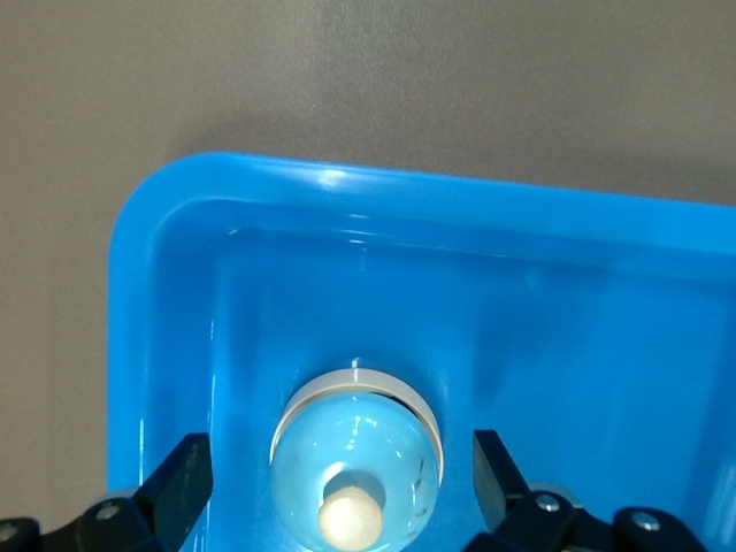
Input: Distance of pixel (581, 205) relative to the bell at (357, 449) in cm?
Output: 10.1 cm.
Input: Am I right that pixel (232, 480) is closer to the camera than the bell at (357, 449), or not?
Output: Nope.
Input: Tell me how far into the scene pixel (338, 128) sits, measured from the camera. (in cm)
Output: 15.9 cm.
Input: Determine whether pixel (269, 288) is positioned at a distance of less than 8 cm from the camera.
Output: Nope.
